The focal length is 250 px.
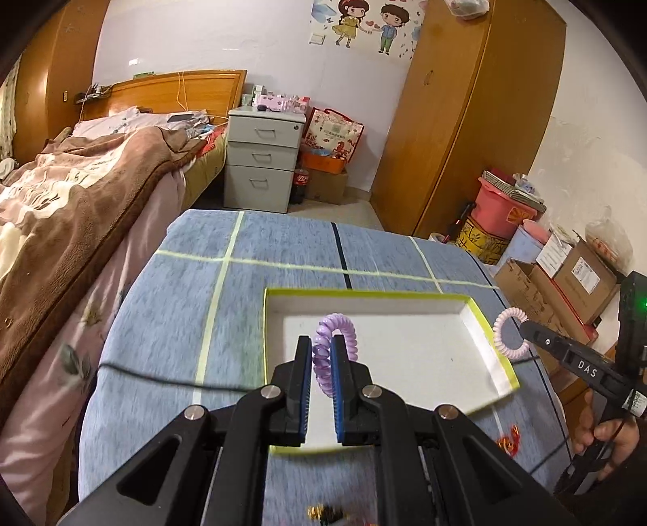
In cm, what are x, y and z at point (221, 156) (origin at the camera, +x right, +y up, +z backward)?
(-49.8, 61.7, -108.2)

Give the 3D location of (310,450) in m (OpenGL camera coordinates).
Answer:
(-0.006, -0.116, -0.139)

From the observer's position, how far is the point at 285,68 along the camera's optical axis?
116.8 cm

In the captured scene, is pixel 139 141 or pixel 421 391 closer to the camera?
pixel 421 391

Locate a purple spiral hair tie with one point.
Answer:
[338,330]

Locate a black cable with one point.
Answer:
(142, 375)

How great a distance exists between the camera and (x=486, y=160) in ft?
2.828

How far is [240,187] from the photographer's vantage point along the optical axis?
126.8cm

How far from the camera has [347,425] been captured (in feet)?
0.207

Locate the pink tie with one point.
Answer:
[508,334]

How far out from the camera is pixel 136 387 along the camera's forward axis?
0.151m

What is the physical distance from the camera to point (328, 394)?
0.407 feet

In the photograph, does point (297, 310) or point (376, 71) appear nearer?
point (297, 310)

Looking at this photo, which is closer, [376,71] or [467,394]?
[467,394]

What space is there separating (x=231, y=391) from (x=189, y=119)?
1.487 m

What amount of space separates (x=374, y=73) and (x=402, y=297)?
1698mm

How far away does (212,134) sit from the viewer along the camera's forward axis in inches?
43.14

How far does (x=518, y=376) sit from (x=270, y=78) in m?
1.828

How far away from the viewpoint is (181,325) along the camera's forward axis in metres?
0.212

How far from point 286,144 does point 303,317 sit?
3.761ft

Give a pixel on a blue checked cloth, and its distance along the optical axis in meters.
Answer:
[182,308], 0.227 meters
